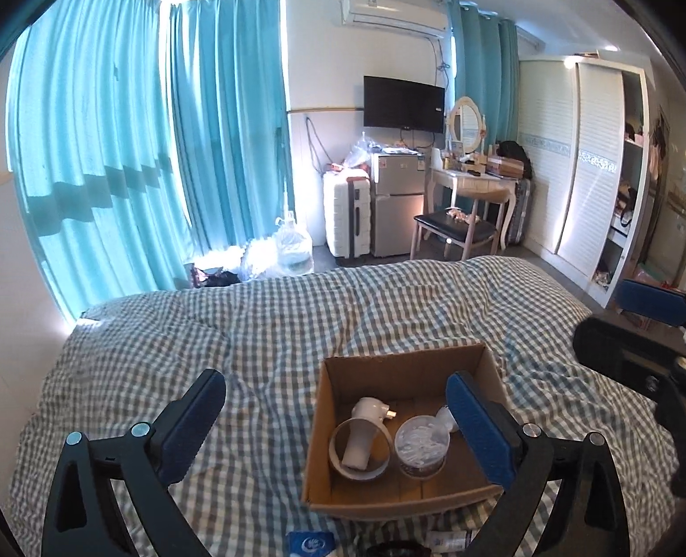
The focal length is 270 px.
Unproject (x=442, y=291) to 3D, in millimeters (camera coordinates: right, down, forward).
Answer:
(225, 28, 589)

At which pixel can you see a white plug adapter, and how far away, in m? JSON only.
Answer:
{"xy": [368, 413], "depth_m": 0.326}

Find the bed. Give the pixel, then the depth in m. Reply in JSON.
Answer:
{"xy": [213, 347], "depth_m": 0.469}

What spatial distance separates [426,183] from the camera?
86.54 inches

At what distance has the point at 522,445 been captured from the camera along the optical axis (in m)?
0.059

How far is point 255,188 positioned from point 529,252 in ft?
8.706

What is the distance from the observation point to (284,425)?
1.137ft

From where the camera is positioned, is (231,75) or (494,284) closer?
(494,284)

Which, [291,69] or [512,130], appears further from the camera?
[512,130]

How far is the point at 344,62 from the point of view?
64.70 inches

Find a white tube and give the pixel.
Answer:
(448, 542)

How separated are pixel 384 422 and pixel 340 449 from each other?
0.075 meters

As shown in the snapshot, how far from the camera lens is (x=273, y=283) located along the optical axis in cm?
63.7

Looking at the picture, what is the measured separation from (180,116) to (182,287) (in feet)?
4.428

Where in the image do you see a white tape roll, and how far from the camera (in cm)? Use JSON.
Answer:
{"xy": [361, 451], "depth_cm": 29.3}

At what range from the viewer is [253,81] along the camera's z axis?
1642mm

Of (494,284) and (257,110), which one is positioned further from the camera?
(257,110)

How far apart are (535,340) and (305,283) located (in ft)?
1.688

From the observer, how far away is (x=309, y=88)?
1.733 m

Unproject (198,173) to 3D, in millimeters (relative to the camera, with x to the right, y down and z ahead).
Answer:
(-1149, -863, 1865)

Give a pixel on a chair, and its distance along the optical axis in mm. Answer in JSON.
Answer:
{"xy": [455, 229], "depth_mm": 1571}

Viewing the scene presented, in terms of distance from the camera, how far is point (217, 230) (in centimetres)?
216.4

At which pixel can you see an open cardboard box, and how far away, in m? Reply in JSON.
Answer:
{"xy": [324, 438], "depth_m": 0.279}
